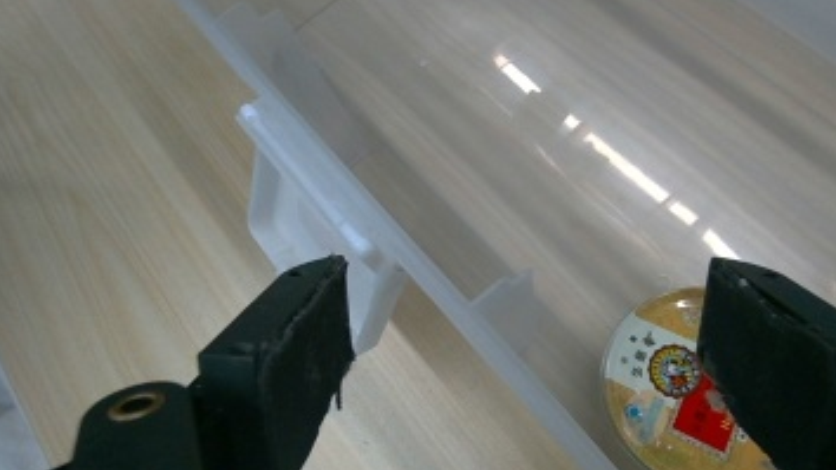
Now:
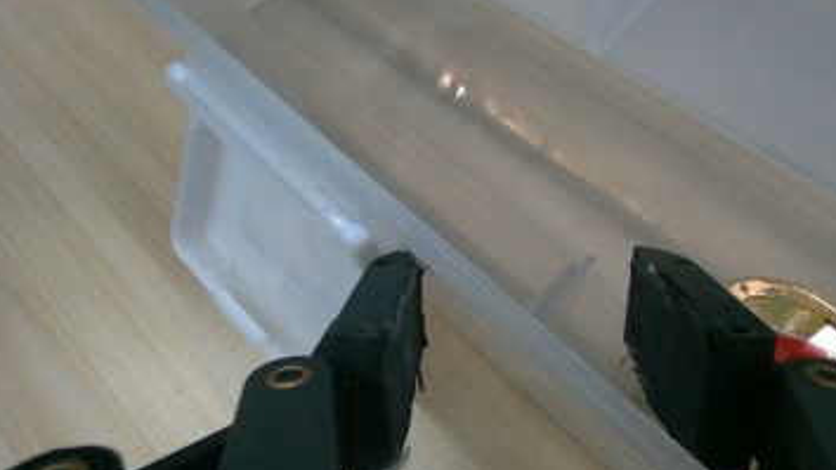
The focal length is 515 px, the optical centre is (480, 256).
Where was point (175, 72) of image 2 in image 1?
[246, 111]
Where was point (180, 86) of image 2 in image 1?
[248, 123]
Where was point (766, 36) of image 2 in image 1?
[768, 59]
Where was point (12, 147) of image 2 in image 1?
[119, 130]
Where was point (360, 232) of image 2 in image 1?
[366, 244]
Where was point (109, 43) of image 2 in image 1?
[194, 43]
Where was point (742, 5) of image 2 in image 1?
[750, 28]
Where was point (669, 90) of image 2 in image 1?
[668, 108]
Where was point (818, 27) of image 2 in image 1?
[820, 52]
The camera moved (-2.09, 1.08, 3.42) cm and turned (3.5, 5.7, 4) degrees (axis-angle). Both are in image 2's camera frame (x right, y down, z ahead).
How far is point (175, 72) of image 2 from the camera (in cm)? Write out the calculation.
In image 1: (246, 111)
Lens distortion: small
Corrected for the turn = (246, 111) rotated by (-3.5, -5.7, -4) degrees = (176, 157)
Shift in y = 157 − 72 = 85 px
Pixels from centre = 157 − 256 = -99 px
Depth = (focal length × move down − pixels from centre × move ahead) / shift = (515 × 1.08 − (-99) × 3.42) / 85 = (556.2 − (-338.58)) / 85 = 894.78 / 85 = 10.5 cm
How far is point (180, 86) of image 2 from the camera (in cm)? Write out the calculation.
In image 1: (248, 123)
Lens distortion: small
Corrected for the turn = (248, 123) rotated by (-3.5, -5.7, -4) degrees = (179, 169)
Shift in y = 169 − 86 = 83 px
Pixels from centre = 169 − 256 = -87 px
Depth = (focal length × move down − pixels from centre × move ahead) / shift = (515 × 1.08 − (-87) × 3.42) / 83 = (556.2 − (-297.54)) / 83 = 853.74 / 83 = 10.3 cm
